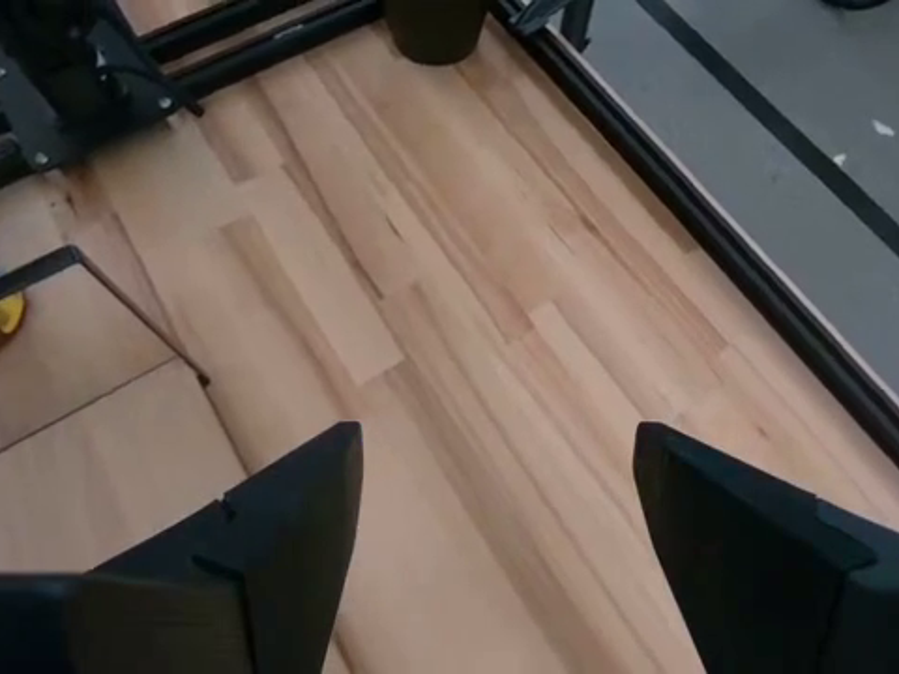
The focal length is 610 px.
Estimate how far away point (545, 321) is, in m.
0.47
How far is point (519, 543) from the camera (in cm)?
41.1
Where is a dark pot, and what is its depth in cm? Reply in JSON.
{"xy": [435, 27], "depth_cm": 52.6}
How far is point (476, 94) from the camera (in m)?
0.55
